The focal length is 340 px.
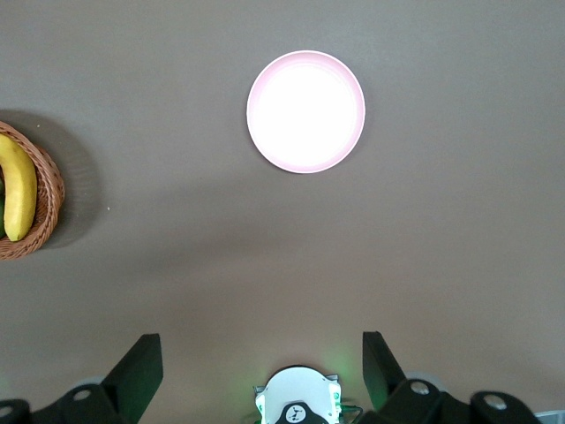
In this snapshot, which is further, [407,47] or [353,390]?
[353,390]

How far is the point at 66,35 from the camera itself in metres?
0.55

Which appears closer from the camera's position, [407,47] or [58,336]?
[407,47]

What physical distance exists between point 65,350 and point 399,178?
76.3 cm

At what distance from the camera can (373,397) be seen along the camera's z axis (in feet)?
0.43

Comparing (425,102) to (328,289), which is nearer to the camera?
(425,102)

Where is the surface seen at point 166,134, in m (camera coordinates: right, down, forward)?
(-0.206, -0.137, 0.593)

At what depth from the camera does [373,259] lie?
0.67 meters

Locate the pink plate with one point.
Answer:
(305,111)

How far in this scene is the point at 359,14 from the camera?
54.4 centimetres

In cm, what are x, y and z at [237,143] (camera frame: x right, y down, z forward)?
(-8.3, -12.2, 59.9)

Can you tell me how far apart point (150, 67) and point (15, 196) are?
1.015ft

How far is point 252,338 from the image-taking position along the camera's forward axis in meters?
0.71

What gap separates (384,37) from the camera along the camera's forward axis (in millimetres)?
554

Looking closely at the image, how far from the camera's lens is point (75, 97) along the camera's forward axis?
573 millimetres

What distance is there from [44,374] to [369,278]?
72.2 cm

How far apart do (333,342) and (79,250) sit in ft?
1.77

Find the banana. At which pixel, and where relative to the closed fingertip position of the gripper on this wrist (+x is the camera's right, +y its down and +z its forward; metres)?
(18, 186), offset (-0.429, -0.104, 0.394)

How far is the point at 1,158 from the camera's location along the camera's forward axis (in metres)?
0.53
